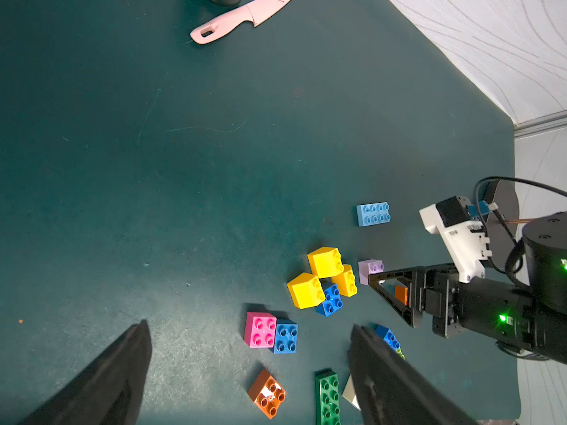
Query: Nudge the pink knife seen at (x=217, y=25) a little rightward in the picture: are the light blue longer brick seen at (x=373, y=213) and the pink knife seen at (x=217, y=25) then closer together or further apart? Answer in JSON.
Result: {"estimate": "closer together"}
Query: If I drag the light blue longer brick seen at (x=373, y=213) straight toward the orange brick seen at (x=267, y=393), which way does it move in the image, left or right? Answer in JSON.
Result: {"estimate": "left"}
